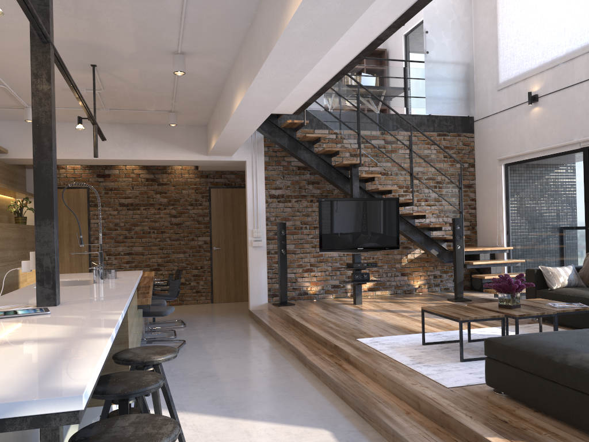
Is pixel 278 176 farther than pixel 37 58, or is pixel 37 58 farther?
pixel 278 176

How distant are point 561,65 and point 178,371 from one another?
20.3ft

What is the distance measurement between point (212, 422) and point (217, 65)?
125 inches

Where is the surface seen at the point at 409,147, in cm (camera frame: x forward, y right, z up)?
(733, 166, 117)

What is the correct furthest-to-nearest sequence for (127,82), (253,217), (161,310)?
(253,217) → (161,310) → (127,82)

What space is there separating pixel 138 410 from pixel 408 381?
1.98 metres

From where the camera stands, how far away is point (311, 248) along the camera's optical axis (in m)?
7.95

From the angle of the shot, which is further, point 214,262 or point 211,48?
point 214,262

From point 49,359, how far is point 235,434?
6.38ft

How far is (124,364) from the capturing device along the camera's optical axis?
106 inches

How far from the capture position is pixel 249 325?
6997 millimetres

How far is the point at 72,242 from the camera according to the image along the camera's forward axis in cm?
869

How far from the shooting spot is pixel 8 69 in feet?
15.8

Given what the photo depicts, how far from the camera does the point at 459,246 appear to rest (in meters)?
7.39

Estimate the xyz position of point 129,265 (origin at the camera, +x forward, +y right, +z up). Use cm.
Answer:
(893, -289, -64)

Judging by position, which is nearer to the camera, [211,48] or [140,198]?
[211,48]

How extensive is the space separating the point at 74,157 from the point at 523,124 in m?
6.48

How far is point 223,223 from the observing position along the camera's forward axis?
935 cm

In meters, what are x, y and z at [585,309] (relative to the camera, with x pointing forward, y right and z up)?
(4.32, 2.47, -0.68)

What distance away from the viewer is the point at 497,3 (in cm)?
803

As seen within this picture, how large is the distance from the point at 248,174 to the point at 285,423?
4.85 meters

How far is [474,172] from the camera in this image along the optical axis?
871cm

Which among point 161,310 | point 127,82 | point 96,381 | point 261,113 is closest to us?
point 96,381
